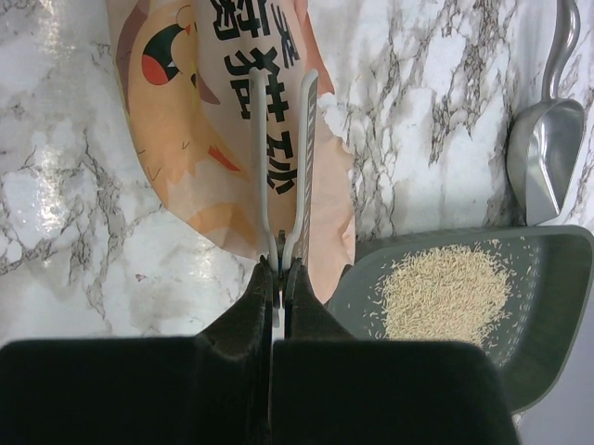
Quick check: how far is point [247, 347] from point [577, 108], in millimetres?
Straight line: 447 millimetres.

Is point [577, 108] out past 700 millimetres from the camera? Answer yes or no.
No.

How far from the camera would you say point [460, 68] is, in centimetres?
Looks like 35.9 centimetres.

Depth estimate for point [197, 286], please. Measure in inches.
About 13.2 inches from the camera.

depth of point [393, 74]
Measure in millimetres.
337 millimetres from the camera.

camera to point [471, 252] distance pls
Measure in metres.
Looks like 0.434 metres.

